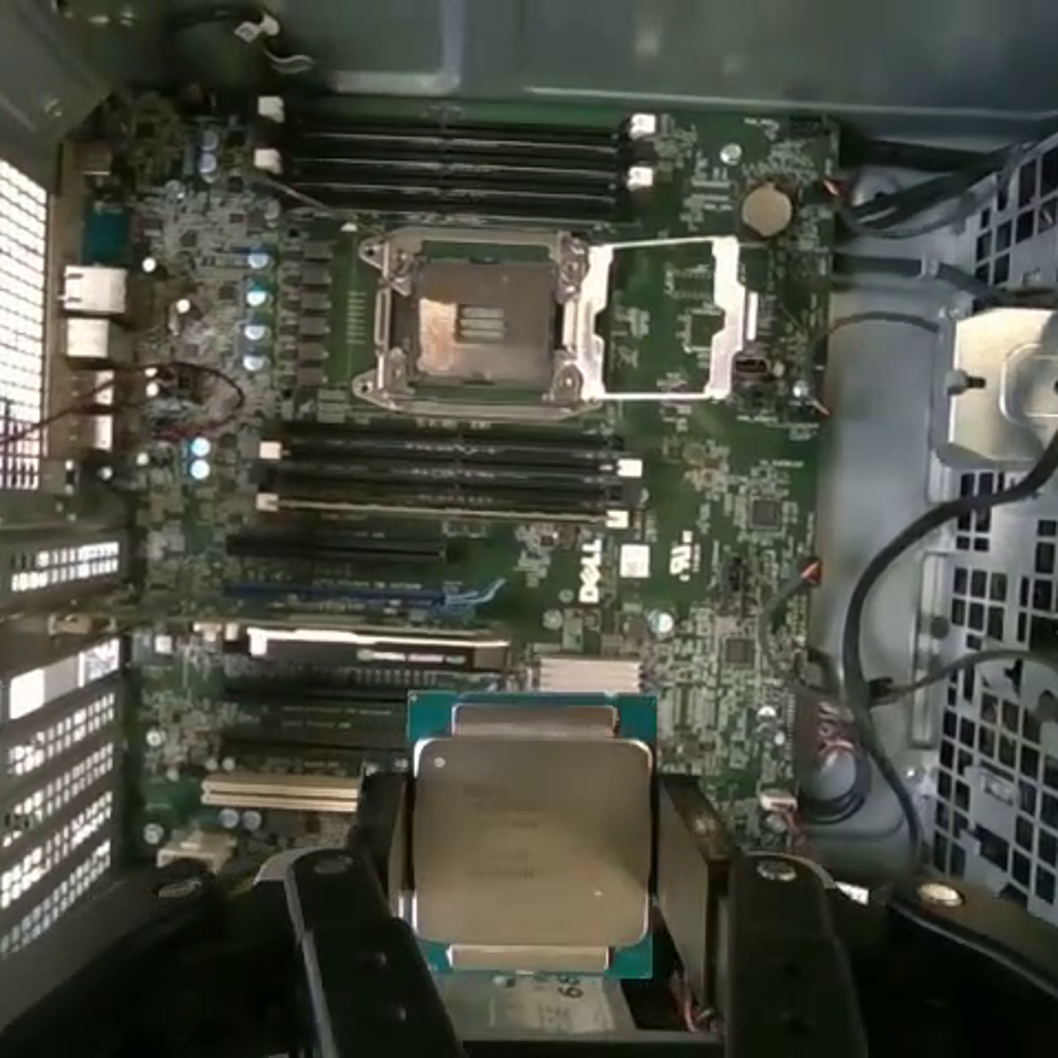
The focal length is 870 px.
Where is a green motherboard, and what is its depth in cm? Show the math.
Pixel: (486, 435)
Edge pixels: (126, 473), (814, 479)
Apparent size = √((814 - 126)² + (479 - 473)²) = 688 px
Physical size ≈ 28.6 cm
Distance = focal length × physical size / apparent size = 870 × 28.6 / 688 = 36.2 cm
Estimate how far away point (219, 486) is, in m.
0.36
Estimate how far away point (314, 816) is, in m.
0.36
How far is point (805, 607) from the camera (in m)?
0.36
